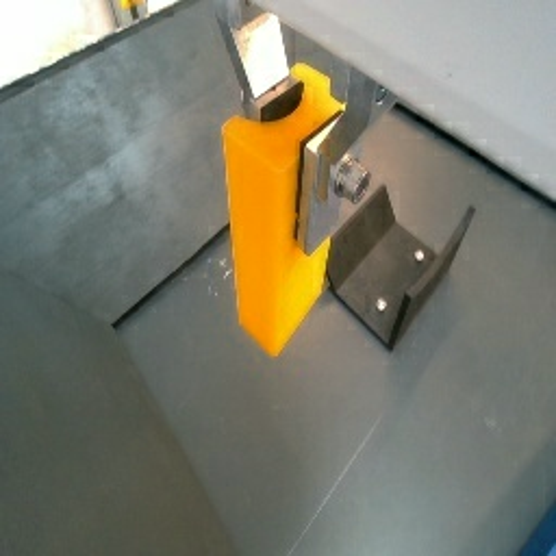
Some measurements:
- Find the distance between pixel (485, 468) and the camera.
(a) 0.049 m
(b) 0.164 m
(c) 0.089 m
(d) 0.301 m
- d
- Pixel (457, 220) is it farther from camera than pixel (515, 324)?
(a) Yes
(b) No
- a
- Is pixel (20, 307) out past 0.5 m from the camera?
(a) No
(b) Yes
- a
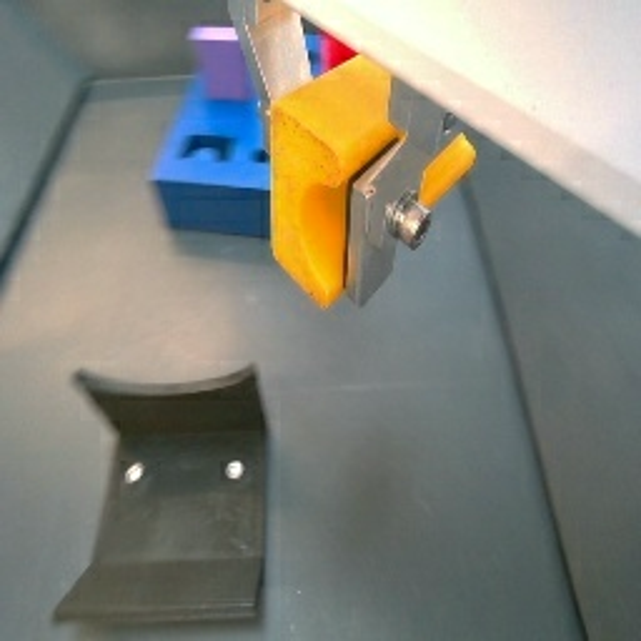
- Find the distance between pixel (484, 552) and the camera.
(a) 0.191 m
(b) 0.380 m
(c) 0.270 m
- c
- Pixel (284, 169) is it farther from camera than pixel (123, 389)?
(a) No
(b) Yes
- a
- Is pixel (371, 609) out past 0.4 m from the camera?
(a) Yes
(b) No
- b
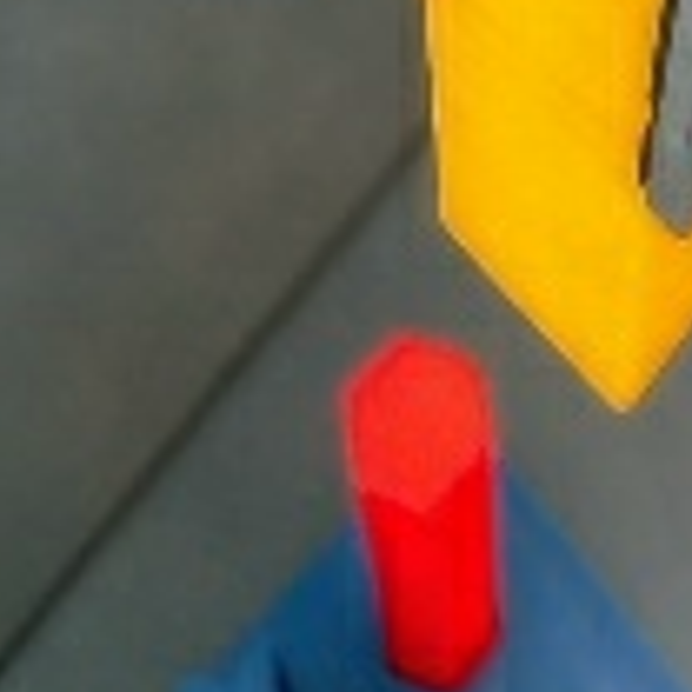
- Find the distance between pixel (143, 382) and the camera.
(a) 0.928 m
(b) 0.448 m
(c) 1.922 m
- b
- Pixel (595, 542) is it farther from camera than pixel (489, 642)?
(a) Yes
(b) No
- a
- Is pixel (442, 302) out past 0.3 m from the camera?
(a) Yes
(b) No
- a
